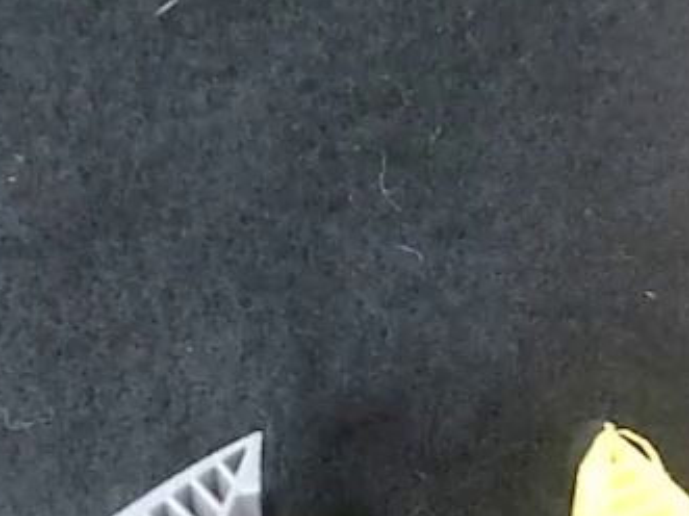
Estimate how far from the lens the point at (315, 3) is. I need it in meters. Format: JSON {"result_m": 0.142}
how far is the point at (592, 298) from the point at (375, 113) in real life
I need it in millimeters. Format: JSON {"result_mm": 41}
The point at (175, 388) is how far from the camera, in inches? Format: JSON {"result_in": 5.4}
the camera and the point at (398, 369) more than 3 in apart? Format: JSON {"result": true}
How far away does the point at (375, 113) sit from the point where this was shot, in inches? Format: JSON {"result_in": 5.5}
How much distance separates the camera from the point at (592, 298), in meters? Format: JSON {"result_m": 0.135}
